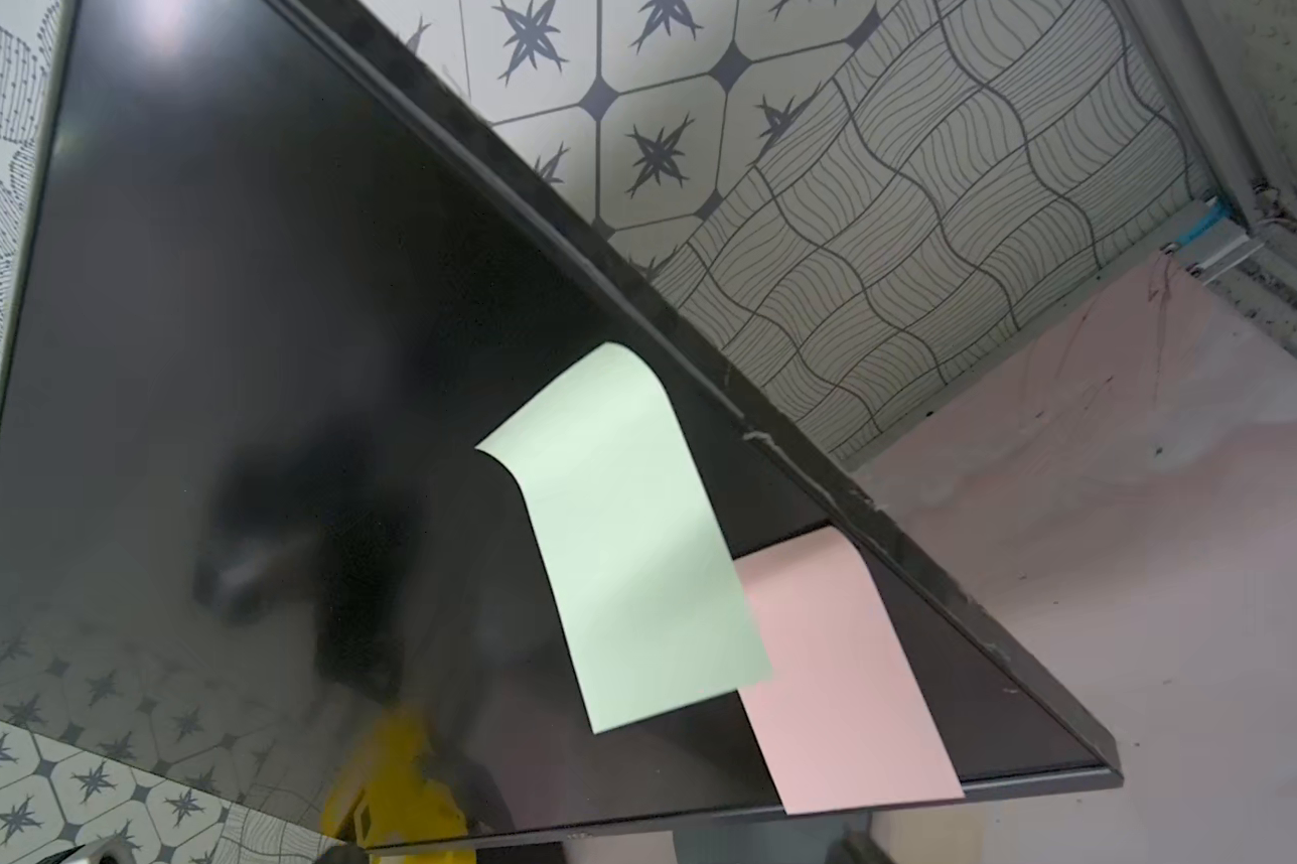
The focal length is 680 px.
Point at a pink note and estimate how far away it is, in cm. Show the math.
Location: (844, 728)
Endpoints: (772, 547), (876, 806)
Apparent size = √((876 - 772)² + (806 - 547)²) = 279 px
Actual size ≈ 7.3 cm
Distance = focal length · actual size / apparent size = 680 · 7.3 / 279 = 17.8 cm
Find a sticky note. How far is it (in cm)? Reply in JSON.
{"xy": [663, 639], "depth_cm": 14.6}
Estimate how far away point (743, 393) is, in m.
0.156
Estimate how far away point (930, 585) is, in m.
0.191
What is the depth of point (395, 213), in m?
0.126
